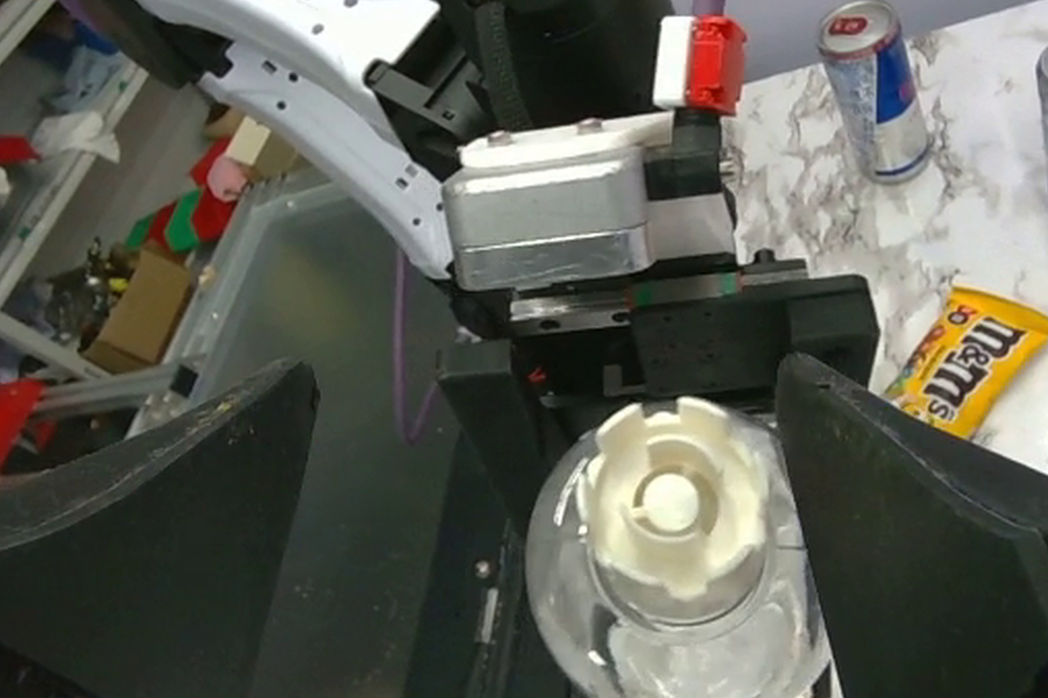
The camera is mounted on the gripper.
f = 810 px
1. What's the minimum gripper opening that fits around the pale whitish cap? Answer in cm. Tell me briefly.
It's about 3 cm across.
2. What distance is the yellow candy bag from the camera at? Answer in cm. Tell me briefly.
About 48 cm.
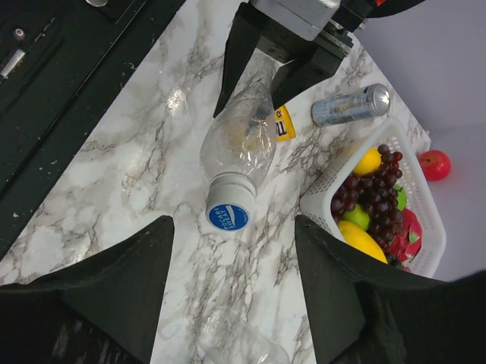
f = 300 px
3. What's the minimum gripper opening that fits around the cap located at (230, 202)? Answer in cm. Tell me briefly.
It's about 3 cm across.
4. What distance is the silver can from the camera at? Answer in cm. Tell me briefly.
About 47 cm.
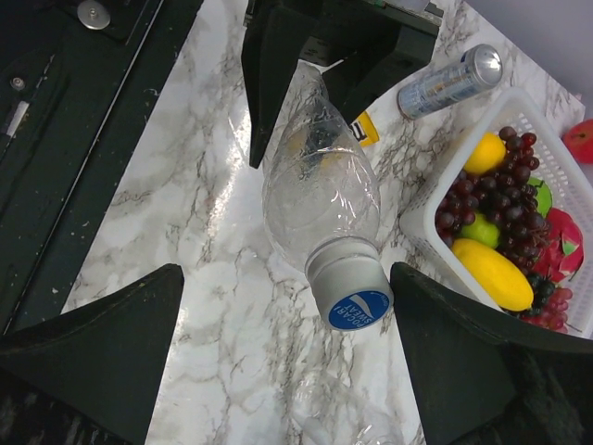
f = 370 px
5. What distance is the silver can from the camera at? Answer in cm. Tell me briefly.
About 41 cm.
